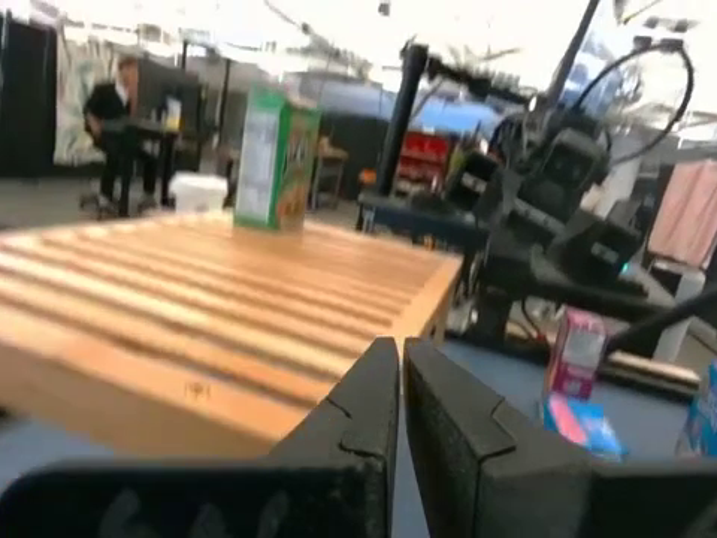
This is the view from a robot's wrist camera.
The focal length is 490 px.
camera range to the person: 13 ft
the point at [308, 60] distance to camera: 17 ft
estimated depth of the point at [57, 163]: 16 ft
